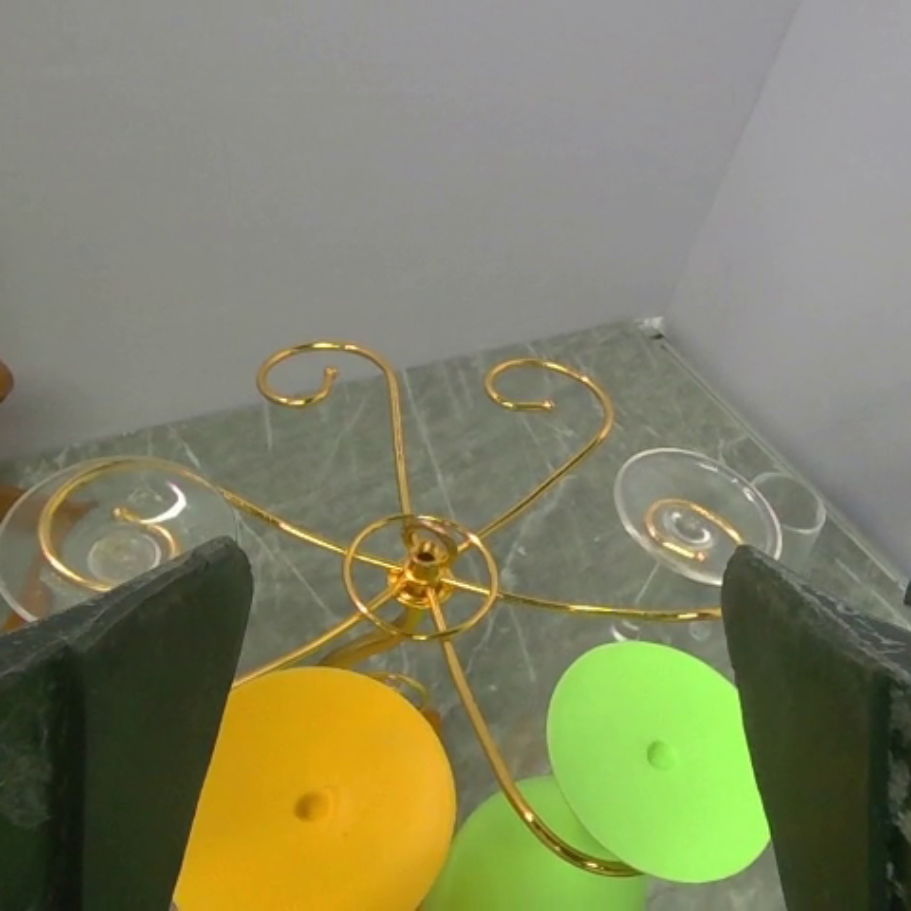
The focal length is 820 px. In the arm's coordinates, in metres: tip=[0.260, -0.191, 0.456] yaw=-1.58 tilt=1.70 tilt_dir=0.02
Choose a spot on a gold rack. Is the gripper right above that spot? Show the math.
Gold rack: at (422, 583)
Where the gripper would land: (403, 797)
Gap right in the picture ≈ 0.000 m
Gap up in the picture ≈ 0.092 m
Picture right, in the arm's axes = (cos(yaw), sin(yaw)) = (cos(-1.58), sin(-1.58)) = (-0.009, -1.000)
Picture up, in the arm's axes = (-sin(yaw), cos(yaw)) = (1.000, -0.009)
Move = gap right × picture right + gap up × picture up = 0.000 × (-0.009, -1.000) + 0.092 × (1.000, -0.009) = (0.092, -0.001) m
New position = tip + move = (0.260, -0.191) + (0.092, -0.001) = (0.352, -0.192) m
Distance to move = √(0.092² + (-0.001)²) = 0.092 m
Lined up (within 0.02 m)? 0.092 ≥ 0.02, so no
